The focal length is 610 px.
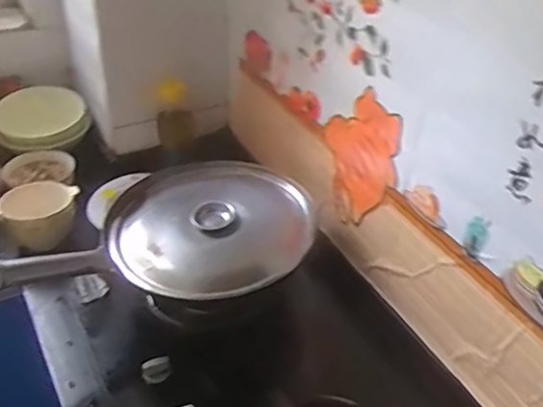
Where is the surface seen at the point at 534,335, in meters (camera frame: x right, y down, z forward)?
(0.334, 0.167, 0.761)

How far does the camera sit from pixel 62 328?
105.6 centimetres

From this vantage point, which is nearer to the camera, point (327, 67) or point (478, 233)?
point (478, 233)

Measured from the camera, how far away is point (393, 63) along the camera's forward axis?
86.2 cm

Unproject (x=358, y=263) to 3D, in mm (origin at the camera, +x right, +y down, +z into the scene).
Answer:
(155, 107, 1076)

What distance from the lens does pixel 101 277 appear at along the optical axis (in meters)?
1.089

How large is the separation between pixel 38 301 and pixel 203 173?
0.373m

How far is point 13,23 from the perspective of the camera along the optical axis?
4.618ft

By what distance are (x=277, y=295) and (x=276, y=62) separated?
45.2 centimetres

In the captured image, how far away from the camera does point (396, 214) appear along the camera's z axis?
0.965 meters

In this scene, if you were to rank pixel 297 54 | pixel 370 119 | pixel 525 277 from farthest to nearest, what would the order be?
1. pixel 297 54
2. pixel 370 119
3. pixel 525 277

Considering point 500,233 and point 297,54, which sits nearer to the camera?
point 500,233

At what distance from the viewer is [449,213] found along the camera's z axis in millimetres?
845

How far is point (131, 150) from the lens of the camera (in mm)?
1392

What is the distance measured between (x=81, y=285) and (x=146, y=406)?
28.6cm

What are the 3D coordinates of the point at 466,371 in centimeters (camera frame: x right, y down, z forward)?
(29.5, 25.4, 90.9)

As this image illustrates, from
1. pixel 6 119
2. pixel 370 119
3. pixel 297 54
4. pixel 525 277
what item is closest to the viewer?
pixel 525 277

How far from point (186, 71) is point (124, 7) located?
0.616ft

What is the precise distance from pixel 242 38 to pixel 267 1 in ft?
0.555

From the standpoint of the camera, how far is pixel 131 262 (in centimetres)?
99.7

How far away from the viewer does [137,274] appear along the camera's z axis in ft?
3.156

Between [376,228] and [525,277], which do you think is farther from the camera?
[376,228]

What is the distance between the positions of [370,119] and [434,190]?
16.3cm
